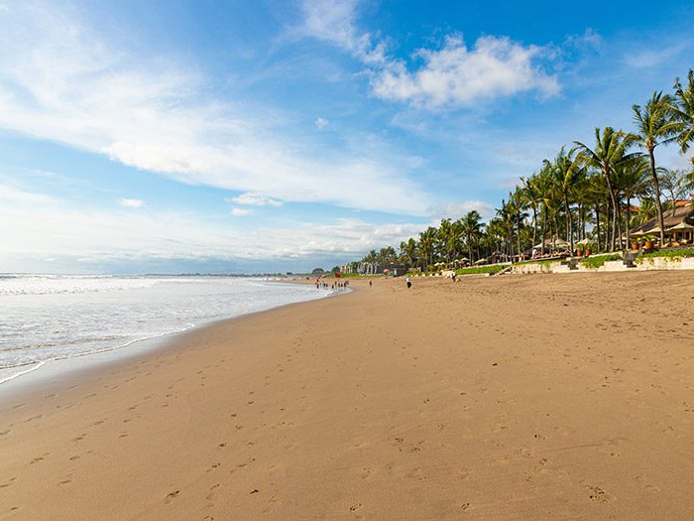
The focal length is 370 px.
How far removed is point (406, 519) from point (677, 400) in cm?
465

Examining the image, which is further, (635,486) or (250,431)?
(250,431)

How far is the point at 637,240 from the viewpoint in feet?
145

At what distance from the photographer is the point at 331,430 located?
5130 millimetres

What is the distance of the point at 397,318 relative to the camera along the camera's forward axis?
17188mm

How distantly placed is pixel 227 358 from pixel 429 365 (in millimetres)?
5908

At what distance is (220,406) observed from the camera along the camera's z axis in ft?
21.4

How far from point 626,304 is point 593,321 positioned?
4611 millimetres

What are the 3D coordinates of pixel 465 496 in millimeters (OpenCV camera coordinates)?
(1105, 2196, 3378)

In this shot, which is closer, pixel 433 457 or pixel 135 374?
pixel 433 457

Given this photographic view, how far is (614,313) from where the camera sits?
13.0m

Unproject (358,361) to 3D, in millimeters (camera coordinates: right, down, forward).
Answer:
(294, 2498, 9047)

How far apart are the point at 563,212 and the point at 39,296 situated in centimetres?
7943

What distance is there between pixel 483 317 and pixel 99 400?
12735 mm

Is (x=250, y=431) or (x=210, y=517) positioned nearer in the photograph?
(x=210, y=517)

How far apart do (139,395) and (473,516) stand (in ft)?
22.6

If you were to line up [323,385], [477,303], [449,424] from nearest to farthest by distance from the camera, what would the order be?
[449,424], [323,385], [477,303]

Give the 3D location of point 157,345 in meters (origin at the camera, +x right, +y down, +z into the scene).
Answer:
(-6.66, 3.01, 13.19)

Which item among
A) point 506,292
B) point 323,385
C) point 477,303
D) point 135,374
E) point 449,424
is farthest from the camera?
point 506,292

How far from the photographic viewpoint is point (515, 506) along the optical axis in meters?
3.18

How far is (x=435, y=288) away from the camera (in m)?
41.2

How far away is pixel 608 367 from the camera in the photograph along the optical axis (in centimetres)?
685

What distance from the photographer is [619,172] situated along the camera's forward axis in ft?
133
